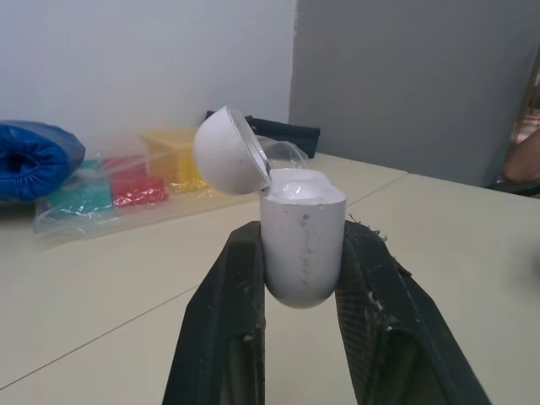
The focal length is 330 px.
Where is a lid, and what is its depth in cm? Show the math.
Position in the image: (231, 162)
Endpoints: (209, 117), (247, 193)
Size in the image = √((247 - 209)² + (193 - 117)²) = 85 px
True size ≈ 2.0 cm
Depth = focal length · true size / size in the image = 330 · 2.0 / 85 = 7.8 cm
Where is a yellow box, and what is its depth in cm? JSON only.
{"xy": [170, 148], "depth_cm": 51.1}
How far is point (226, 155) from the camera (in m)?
0.07
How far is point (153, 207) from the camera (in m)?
0.41
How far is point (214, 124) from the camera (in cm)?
7.5
